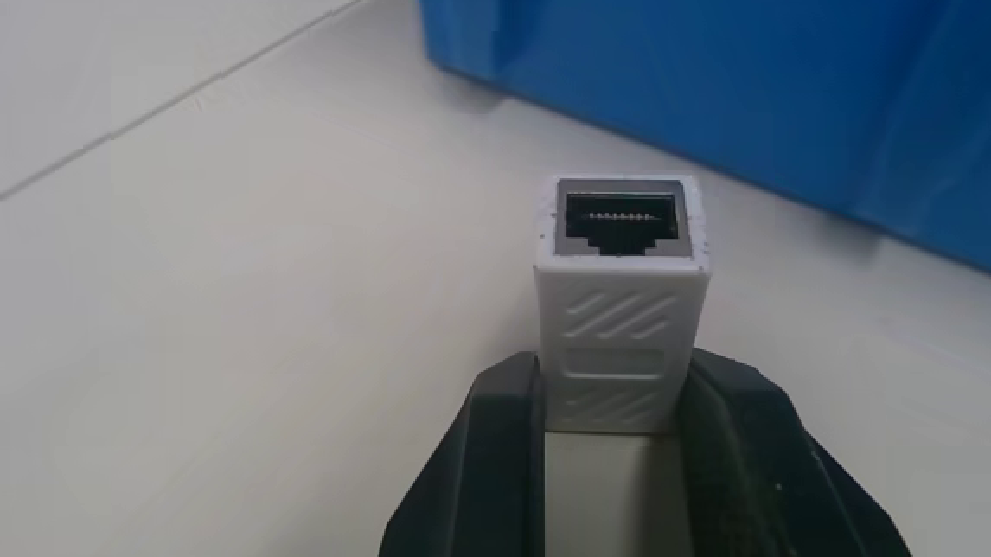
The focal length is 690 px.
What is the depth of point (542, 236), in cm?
8.3
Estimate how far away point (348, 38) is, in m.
0.18
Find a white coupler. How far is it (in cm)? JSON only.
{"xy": [618, 301], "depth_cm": 8.1}
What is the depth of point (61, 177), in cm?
14.7
